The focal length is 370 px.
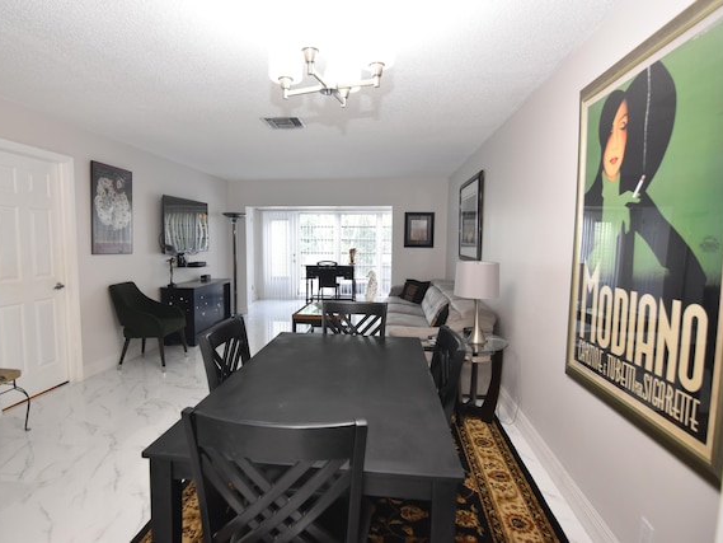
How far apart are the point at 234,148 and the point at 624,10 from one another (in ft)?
12.0

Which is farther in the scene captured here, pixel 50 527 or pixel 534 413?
pixel 534 413

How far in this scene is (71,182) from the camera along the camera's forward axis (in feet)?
10.9

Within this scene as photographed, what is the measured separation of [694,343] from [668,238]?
0.35 meters

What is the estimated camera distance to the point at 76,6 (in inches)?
64.4

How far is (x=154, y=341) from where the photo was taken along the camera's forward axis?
14.9ft

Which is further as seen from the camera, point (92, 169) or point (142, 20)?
point (92, 169)

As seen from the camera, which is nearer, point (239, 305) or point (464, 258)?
point (464, 258)

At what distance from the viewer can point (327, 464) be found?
92 centimetres

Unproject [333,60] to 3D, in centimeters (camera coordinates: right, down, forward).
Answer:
(-12, -93, 163)

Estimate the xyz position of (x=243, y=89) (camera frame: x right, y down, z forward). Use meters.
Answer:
(-0.82, -1.25, 2.54)

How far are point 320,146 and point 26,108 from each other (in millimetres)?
2578

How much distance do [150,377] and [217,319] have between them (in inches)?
67.8

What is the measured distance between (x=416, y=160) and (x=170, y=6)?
145 inches

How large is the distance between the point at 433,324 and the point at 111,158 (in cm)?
371

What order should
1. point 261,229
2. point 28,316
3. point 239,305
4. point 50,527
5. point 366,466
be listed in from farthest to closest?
point 261,229 → point 239,305 → point 28,316 → point 50,527 → point 366,466

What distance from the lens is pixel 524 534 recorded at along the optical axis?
1731 millimetres

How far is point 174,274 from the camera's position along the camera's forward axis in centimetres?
493

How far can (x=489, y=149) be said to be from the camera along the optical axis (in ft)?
12.2

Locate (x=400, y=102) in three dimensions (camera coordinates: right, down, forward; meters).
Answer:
(0.29, -1.26, 2.79)

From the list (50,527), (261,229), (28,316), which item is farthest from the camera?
(261,229)

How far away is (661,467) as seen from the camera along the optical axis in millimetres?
1334

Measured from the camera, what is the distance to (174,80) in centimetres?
238
